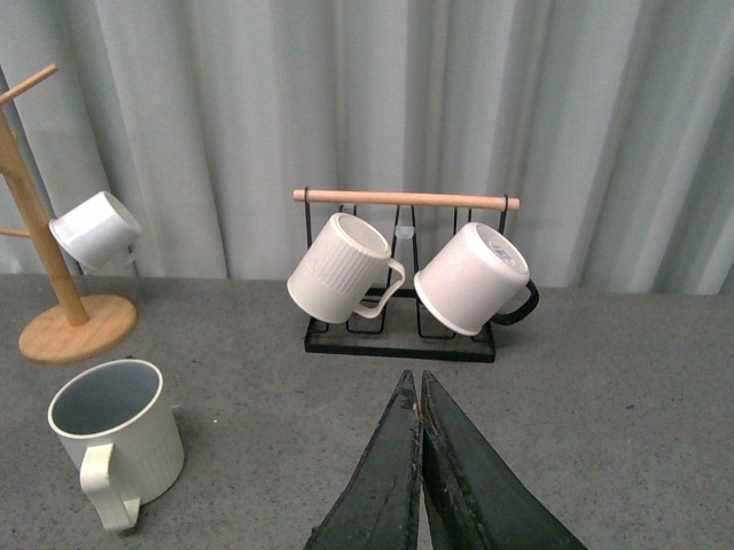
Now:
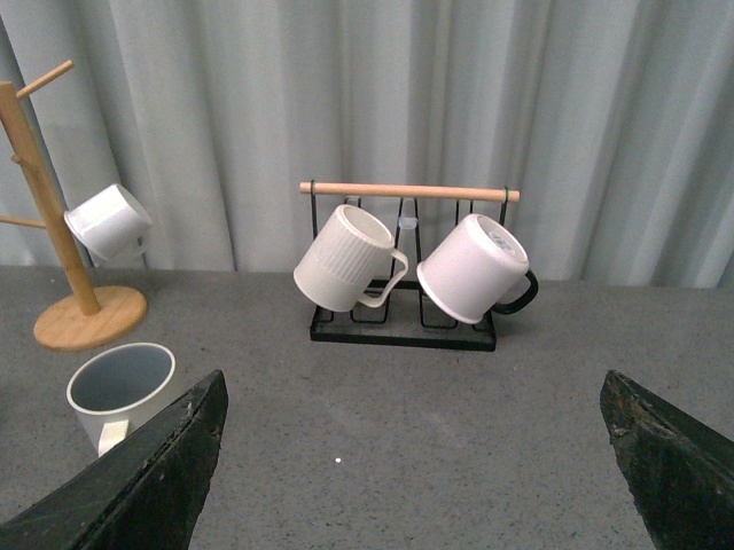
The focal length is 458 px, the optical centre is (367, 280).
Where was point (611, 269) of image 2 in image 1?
[612, 276]
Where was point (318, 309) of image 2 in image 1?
[312, 320]
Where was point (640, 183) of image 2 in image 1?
[641, 189]
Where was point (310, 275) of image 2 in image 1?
[304, 286]
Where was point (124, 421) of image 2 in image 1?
[108, 444]
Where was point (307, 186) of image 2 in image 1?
[301, 193]
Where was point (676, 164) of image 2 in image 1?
[678, 169]
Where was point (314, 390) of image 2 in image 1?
[309, 404]
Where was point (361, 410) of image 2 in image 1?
[357, 426]
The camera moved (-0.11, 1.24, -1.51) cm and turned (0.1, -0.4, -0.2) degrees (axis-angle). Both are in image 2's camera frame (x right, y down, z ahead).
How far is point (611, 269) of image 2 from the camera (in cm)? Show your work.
In image 1: (612, 276)
Lens distortion: small
Corrected for the turn = (612, 276) rotated by (-0.1, 0.4, 0.2) degrees = (616, 278)
Shift in y = 278 - 269 = 9 px, too small to triangulate
Depth ≈ 70.6 cm
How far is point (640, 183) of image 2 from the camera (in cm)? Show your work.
In image 1: (641, 189)
Lens distortion: small
Corrected for the turn = (641, 189) rotated by (-0.1, 0.4, 0.2) degrees = (646, 190)
Shift in y = 190 - 183 = 7 px, too small to triangulate
Depth ≈ 63.3 cm
